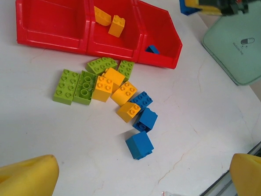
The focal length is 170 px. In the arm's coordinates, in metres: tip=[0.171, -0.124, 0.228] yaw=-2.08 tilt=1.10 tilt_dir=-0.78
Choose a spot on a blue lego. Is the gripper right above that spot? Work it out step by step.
Blue lego: at (139, 145)
Spot straight below the gripper: (75, 194)
Gap right in the picture ≈ 0.092 m
Gap up in the picture ≈ 0.080 m
Picture right, in the arm's axes = (cos(yaw), sin(yaw)) = (cos(-2.08), sin(-2.08)) = (-0.487, -0.873)
Picture up, in the arm's axes = (-sin(yaw), cos(yaw)) = (0.873, -0.487)
Move = gap right × picture right + gap up × picture up = 0.092 × (-0.487, -0.873) + 0.080 × (0.873, -0.487) = (0.025, -0.119) m
New position = tip + move = (0.171, -0.124) + (0.025, -0.119) = (0.196, -0.243) m
Length of the move = √(0.025² + (-0.119)²) = 0.122 m
Lined up (within 0.02 m)? 0.122 ≥ 0.02, so no
